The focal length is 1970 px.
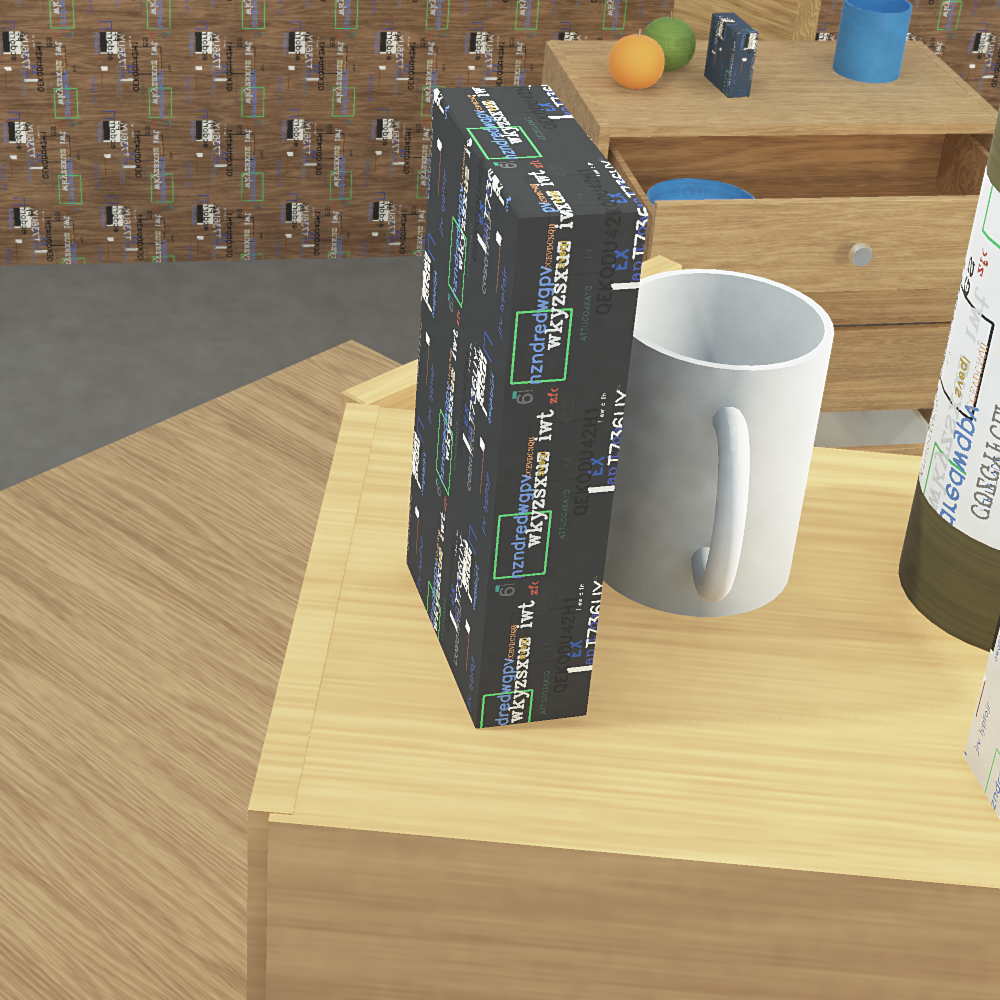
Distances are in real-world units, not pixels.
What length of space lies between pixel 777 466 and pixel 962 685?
3.77 inches

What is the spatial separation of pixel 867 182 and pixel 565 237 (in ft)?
7.08

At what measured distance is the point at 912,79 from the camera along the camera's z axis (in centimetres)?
258.8

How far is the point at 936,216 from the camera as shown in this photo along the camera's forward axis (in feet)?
7.57

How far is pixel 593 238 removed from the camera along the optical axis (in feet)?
1.75

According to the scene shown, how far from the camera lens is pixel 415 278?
3.52 meters

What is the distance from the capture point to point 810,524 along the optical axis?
73.4cm

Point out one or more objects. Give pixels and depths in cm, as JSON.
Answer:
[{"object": "box", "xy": [519, 395], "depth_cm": 55.5}]

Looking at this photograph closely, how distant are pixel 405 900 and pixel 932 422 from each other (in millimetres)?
244

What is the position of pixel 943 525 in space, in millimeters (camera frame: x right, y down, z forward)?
(150, 9, 669)

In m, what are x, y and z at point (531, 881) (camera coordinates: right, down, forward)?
(0.009, 0.113, 0.583)

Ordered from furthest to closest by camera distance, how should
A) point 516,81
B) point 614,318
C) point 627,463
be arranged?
point 516,81 > point 627,463 > point 614,318

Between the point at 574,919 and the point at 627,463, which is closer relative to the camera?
the point at 574,919

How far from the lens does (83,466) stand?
157.0 cm

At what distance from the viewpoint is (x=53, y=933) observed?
1.14 meters

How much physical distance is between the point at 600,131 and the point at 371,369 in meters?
0.75

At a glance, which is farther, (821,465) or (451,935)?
(821,465)

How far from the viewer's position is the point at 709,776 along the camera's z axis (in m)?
0.61
